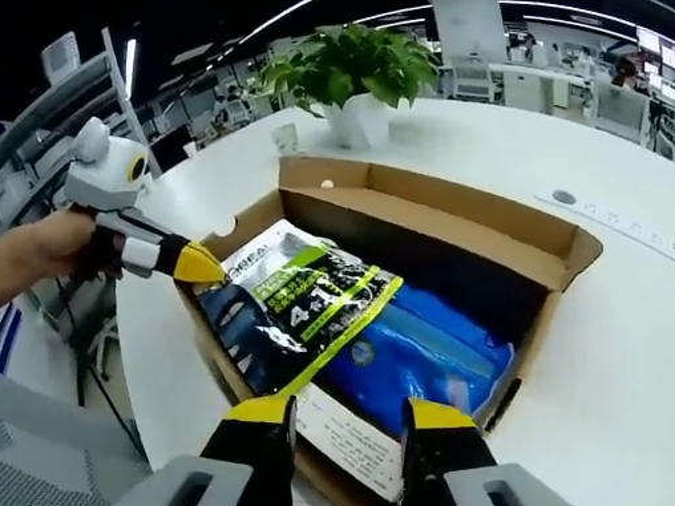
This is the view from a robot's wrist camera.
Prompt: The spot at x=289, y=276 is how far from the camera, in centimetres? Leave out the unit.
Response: 21.8

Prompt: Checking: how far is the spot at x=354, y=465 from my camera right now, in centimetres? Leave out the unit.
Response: 10.6

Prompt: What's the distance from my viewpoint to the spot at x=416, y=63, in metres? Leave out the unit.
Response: 0.473

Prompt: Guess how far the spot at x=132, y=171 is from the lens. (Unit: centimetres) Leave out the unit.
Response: 19.5

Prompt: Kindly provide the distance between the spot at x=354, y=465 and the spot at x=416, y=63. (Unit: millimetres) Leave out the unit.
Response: 641

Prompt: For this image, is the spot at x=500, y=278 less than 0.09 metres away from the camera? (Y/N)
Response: N

